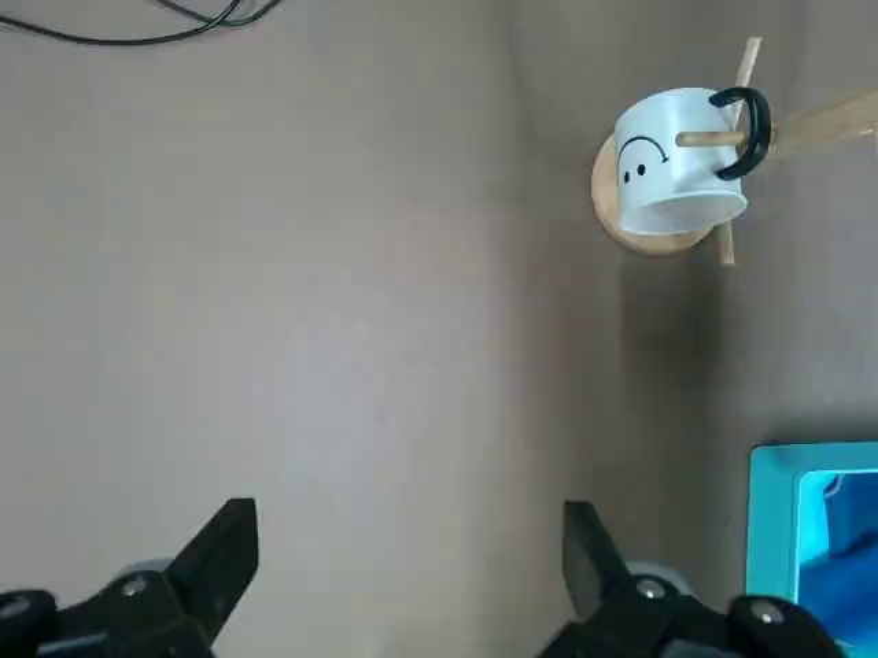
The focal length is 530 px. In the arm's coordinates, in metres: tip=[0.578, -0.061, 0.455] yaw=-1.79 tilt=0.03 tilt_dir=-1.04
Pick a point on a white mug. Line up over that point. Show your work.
White mug: pixel (679, 178)
Spot straight below the gripper: (433, 338)
Gap right in the picture ≈ 0.179 m
Gap up in the picture ≈ 0.138 m
Picture right, in the arm's axes = (cos(yaw), sin(yaw)) = (cos(-1.79), sin(-1.79)) = (-0.217, -0.976)
Picture up, in the arm's axes = (-sin(yaw), cos(yaw)) = (0.976, -0.217)
Move = gap right × picture right + gap up × picture up = 0.179 × (-0.217, -0.976) + 0.138 × (0.976, -0.217) = (0.096, -0.205) m
Target = tip + move = (0.578, -0.061) + (0.096, -0.205) = (0.674, -0.266) m
Length of the move = √(0.096² + (-0.205)²) = 0.226 m
Lined up before moving (within 0.02 m)? 0.226 ≥ 0.02, so no
